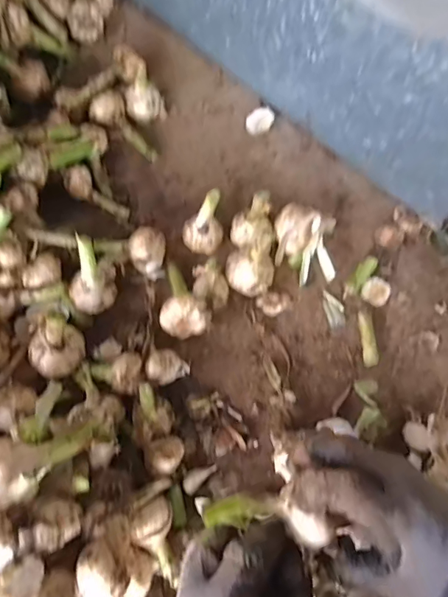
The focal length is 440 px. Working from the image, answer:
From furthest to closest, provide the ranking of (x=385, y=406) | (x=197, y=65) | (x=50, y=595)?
(x=197, y=65) → (x=385, y=406) → (x=50, y=595)

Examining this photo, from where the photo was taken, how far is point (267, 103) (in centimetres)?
69.0

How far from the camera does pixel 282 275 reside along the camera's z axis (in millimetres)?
601

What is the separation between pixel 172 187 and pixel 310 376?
0.331 metres

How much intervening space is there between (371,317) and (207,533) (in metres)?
0.370

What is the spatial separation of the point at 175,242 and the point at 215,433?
0.257 m

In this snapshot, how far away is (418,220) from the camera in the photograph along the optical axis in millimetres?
644

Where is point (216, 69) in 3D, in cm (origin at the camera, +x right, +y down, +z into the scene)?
(-1.3, -37.5, 71.7)

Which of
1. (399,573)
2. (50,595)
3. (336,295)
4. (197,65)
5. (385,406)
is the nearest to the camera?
(399,573)

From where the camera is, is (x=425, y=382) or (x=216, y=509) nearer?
(x=216, y=509)

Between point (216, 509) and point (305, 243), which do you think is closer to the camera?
point (216, 509)

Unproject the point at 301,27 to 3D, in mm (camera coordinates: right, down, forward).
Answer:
(99, -346, 558)

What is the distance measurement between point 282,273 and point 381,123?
231 mm

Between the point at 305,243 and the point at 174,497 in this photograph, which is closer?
the point at 174,497

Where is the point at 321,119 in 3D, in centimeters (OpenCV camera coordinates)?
(14.4, -26.4, 64.4)

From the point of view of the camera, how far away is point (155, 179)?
638mm

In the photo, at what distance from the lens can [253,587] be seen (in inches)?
10.41

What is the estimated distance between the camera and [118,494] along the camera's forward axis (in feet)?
1.438

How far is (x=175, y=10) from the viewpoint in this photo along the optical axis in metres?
0.702

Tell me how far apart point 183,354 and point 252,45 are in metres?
0.460

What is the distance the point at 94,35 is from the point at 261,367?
599mm

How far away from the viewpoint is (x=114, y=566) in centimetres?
35.9

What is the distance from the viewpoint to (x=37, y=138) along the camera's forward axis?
55.8 cm
